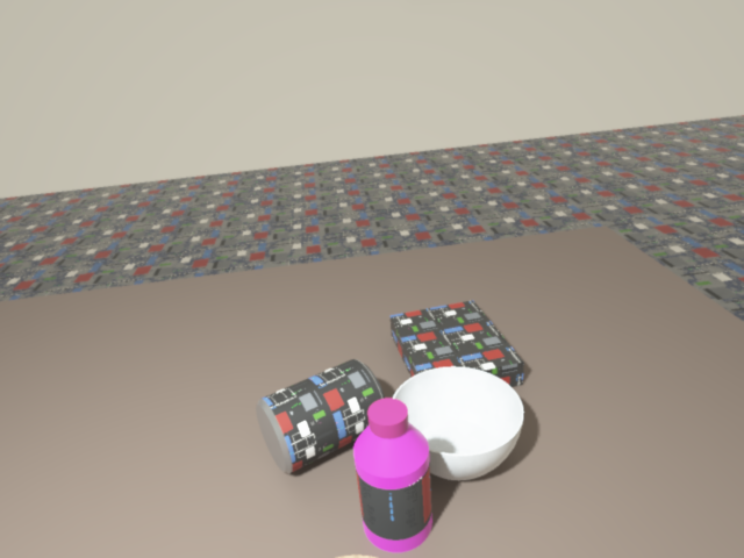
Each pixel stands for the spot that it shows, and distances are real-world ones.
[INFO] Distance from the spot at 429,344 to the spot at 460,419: 0.101 metres
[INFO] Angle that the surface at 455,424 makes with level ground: 2°
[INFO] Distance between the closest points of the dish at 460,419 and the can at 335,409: 0.008 metres
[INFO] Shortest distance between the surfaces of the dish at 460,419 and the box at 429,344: 0.010 metres
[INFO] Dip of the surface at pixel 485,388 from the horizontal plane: 76°
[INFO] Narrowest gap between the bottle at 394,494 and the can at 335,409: 0.053 metres
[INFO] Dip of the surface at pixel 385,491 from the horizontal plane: 90°
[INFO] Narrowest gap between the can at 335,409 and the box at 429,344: 0.055 metres
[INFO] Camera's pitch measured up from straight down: 63°
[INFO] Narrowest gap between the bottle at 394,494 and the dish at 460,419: 0.009 metres
